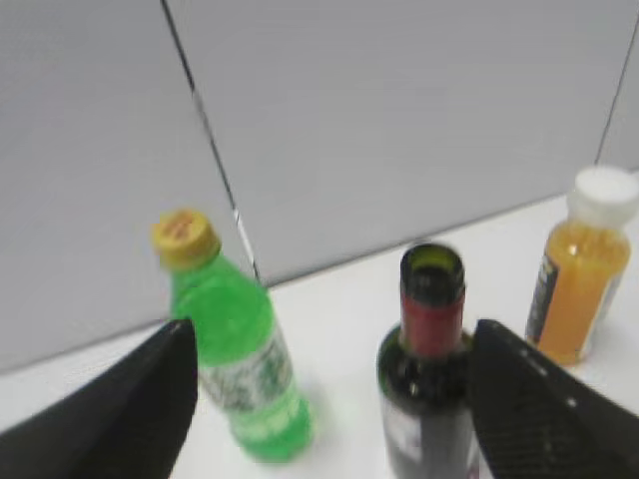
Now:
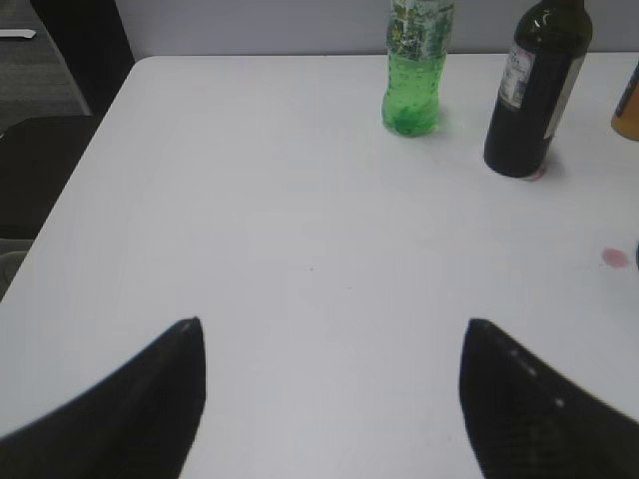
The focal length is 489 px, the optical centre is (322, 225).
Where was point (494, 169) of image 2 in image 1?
out of view
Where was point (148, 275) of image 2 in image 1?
out of view
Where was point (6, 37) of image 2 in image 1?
out of view
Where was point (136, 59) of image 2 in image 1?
out of view
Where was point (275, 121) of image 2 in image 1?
out of view
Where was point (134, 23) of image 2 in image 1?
out of view
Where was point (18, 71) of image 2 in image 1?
out of view
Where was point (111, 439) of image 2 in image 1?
on the gripper
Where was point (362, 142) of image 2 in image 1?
out of view
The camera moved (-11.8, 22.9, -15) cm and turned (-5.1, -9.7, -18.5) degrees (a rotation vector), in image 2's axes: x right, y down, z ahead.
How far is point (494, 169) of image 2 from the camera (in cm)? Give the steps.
Same point in image 1: out of view, so can't triangulate
Depth by eye ≈ 48.7 cm
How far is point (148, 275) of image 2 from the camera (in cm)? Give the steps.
Same point in image 1: out of view, so can't triangulate
Depth by eye ≈ 41.4 cm
